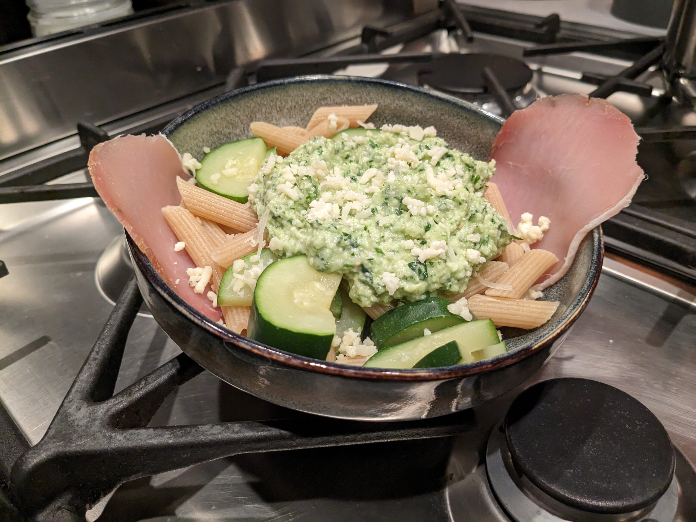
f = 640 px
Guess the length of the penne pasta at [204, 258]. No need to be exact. Looks like 0.06 meters.
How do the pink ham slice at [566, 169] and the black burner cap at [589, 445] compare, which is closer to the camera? The black burner cap, I think.
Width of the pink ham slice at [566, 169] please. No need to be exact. 0.07 meters or so.
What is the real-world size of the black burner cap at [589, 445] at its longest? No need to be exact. My estimate is 0.07 meters.
